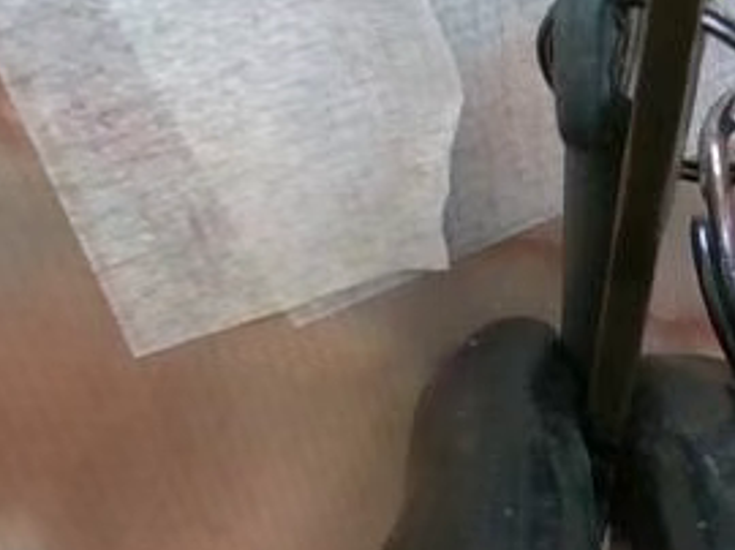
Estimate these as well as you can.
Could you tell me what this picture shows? Thin, pale, cloth-like or papery sheets lie on a brown surface, with dark gripper fingers, upright bars and curved metal pieces at the right.
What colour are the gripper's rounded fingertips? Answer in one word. Black
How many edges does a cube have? A cube has twelve edges.
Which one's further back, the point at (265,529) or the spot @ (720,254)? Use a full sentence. When the point at (265,529) and the spot @ (720,254) are compared by camera distance, the farther is the point at (265,529).
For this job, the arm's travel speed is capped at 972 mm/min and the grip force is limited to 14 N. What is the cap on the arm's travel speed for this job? The arm's travel speed is capped at 972 mm/min.
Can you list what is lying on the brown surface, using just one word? Sheets
